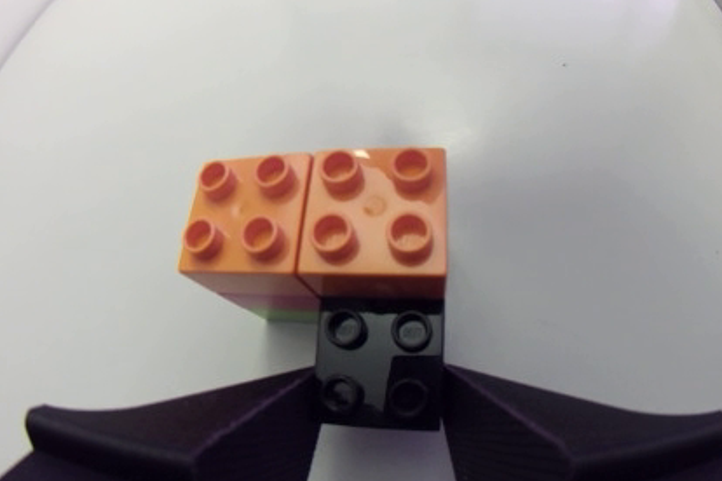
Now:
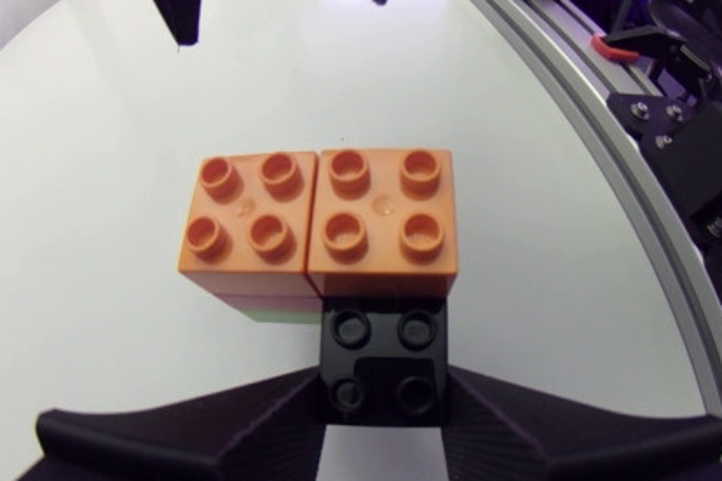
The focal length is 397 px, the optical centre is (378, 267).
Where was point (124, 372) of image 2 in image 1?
hidden
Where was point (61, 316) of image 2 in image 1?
[152, 184]
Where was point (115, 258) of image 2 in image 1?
[240, 129]
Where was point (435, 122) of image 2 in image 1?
[668, 84]
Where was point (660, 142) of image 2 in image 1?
out of view
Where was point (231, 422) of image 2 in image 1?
on the gripper
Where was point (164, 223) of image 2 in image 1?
[316, 100]
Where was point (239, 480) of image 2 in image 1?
on the gripper
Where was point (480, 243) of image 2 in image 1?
[704, 247]
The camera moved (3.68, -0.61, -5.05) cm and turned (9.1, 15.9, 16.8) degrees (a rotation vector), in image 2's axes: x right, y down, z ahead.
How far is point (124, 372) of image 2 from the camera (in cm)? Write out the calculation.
In image 1: hidden, so can't triangulate
Depth by eye ≈ 17.1 cm
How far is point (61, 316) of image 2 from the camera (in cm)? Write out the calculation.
In image 1: (152, 184)
Lens distortion: too large to triangulate
Depth by eye ≈ 18.3 cm
